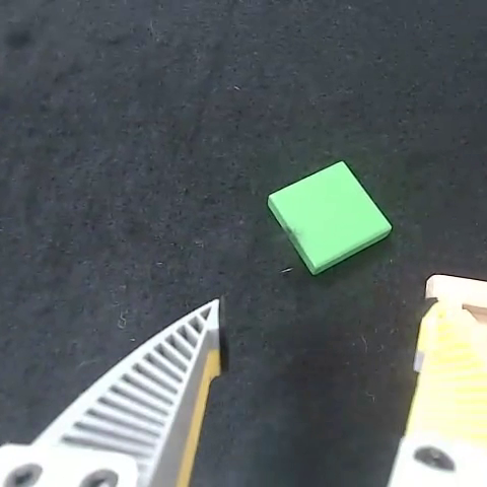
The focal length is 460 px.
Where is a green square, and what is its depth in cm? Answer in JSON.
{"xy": [330, 215], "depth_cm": 17.3}
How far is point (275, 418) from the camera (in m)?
0.154
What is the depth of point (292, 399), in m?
0.157
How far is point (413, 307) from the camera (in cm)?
16.8
